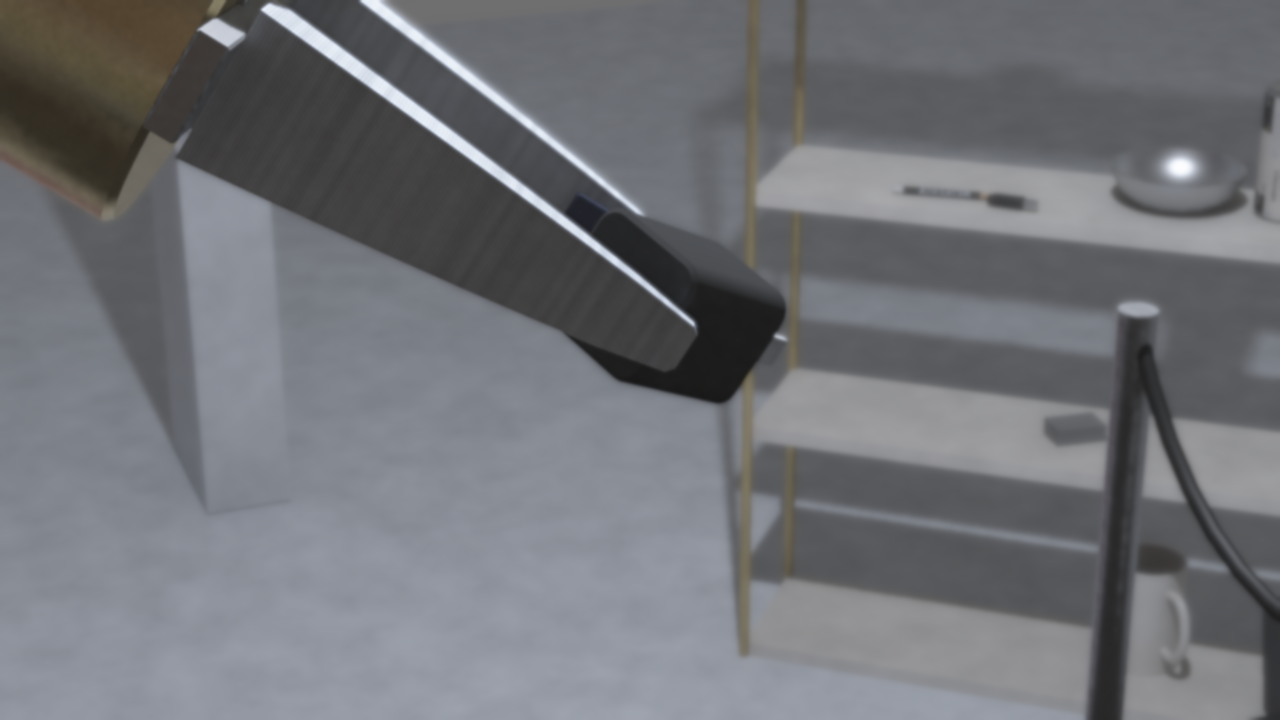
Q1. Identify whichever of the surface at 1078,639 and the surface at 456,101 lies farther from the camera.
A1. the surface at 1078,639

Q2. Give the depth of the surface at 1143,570 relative to the camera. Roughly is fine.
A2. 8 ft

Q3. Find the depth of the surface at 601,414. Roughly is fine.
A3. 10 ft

Q4. Let me check the distance from the surface at 1078,639 to the surface at 717,324. Roughly is fine.
A4. 7 ft

